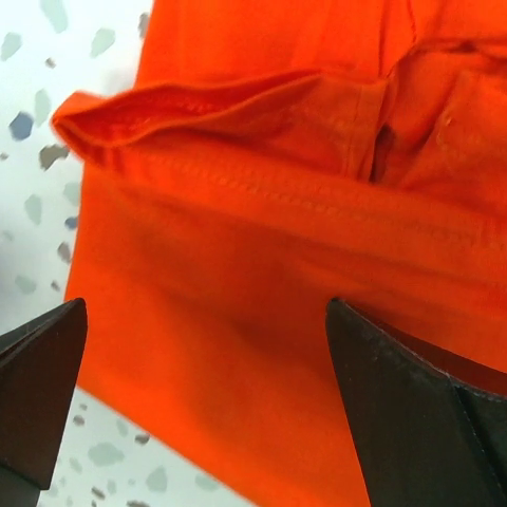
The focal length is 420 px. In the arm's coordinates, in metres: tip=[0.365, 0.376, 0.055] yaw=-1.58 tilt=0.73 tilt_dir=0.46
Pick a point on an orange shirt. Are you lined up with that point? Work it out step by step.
Orange shirt: at (302, 153)
Spot straight below the gripper: (223, 294)
Error right in the picture ≈ 0.030 m
Error up in the picture ≈ 0.054 m
Picture right, in the arm's axes = (cos(yaw), sin(yaw)) = (cos(-1.58), sin(-1.58)) = (-0.009, -1.000)
Picture up, in the arm's axes = (-sin(yaw), cos(yaw)) = (1.000, -0.009)
Move = error right × picture right + error up × picture up = 0.030 × (-0.009, -1.000) + 0.054 × (1.000, -0.009) = (0.054, -0.030) m
Goal = tip + move = (0.365, 0.376) + (0.054, -0.030) = (0.419, 0.346) m
Length of the move = √(0.054² + (-0.030)²) = 0.062 m
Lined up (within 0.02 m)? 0.062 ≥ 0.02, so no
